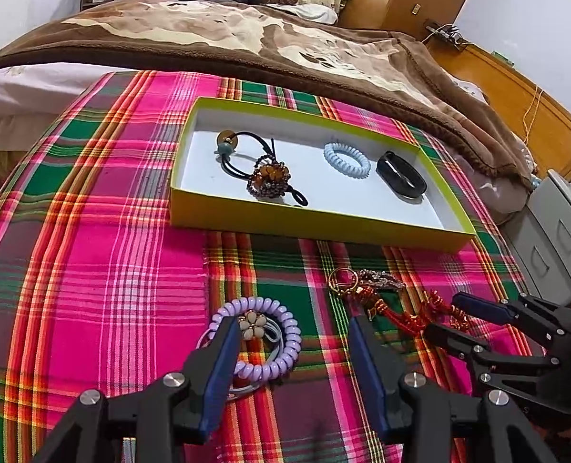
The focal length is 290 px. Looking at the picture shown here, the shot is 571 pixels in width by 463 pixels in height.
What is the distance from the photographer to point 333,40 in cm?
118.3

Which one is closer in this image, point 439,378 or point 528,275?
point 439,378

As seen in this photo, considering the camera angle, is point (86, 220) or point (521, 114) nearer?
point (86, 220)

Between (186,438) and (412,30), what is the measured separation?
226.7 centimetres

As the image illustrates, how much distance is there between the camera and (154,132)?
259mm

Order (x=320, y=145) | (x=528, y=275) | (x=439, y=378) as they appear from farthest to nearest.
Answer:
(x=528, y=275) > (x=320, y=145) > (x=439, y=378)

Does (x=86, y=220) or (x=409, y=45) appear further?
(x=409, y=45)

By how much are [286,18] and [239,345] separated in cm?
179.9

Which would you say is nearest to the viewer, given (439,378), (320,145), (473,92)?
(439,378)

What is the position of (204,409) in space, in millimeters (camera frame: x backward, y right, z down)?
(-68, -23, 49)

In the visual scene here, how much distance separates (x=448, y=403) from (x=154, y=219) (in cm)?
19.9

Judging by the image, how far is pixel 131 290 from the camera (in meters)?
0.153

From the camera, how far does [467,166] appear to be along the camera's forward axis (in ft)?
2.179

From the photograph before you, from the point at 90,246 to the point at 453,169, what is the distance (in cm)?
48.3

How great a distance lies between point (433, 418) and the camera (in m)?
0.057

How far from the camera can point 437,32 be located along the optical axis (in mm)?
1425

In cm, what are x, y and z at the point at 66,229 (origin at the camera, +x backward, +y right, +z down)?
(-16.4, -15.3, -0.4)

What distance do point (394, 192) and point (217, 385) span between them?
0.278 meters

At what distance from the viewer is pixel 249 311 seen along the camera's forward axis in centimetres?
15.4

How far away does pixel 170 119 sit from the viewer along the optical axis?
281mm

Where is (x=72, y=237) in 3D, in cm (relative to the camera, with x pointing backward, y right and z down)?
(-16.3, -14.6, 0.2)

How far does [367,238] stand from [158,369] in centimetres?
17.8

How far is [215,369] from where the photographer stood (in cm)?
8.3
